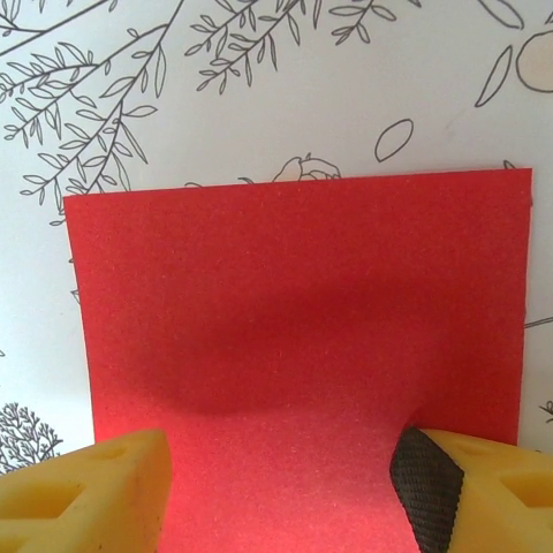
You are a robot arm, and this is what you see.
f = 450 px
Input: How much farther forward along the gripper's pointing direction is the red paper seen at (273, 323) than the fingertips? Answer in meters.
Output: 0.009
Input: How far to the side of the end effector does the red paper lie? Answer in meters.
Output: 0.004 left
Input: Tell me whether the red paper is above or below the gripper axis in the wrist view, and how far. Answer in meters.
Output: 0.025 up
